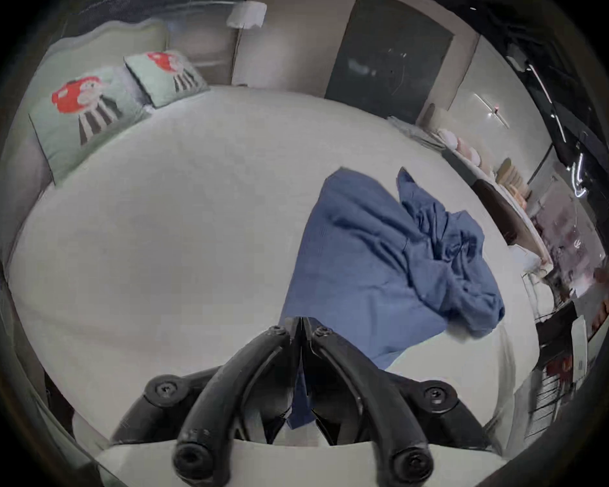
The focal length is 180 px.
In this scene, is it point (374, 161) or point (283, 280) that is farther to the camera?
point (374, 161)

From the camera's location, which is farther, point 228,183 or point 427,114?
point 427,114

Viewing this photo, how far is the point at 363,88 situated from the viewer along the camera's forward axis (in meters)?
1.852

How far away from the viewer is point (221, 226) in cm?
19.0

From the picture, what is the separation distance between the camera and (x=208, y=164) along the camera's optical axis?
25.3 cm

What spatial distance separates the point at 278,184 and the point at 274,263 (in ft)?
0.428

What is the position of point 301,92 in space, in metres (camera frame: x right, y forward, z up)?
(-0.049, 1.973, 2.086)

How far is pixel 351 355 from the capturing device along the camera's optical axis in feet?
0.219

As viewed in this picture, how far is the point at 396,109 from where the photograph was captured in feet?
6.652

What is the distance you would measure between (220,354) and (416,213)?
0.344m

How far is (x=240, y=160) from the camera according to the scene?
0.275 m

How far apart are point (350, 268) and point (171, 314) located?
0.184 meters

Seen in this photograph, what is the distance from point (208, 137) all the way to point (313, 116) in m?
0.396

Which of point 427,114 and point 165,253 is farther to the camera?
point 427,114

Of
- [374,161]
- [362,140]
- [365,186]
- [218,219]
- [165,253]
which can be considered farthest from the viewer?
[362,140]

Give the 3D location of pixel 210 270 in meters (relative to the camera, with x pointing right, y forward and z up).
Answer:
(-0.089, 0.158, -0.026)

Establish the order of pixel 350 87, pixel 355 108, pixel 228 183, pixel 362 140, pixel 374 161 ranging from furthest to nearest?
pixel 350 87
pixel 355 108
pixel 362 140
pixel 374 161
pixel 228 183

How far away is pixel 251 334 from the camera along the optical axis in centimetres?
13.6

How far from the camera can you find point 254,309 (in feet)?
0.488

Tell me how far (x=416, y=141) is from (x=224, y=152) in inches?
38.74

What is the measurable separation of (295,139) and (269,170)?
0.518 feet

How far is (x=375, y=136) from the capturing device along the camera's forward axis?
0.559 metres

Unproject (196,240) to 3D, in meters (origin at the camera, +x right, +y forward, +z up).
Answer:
(-0.114, 0.172, 0.003)
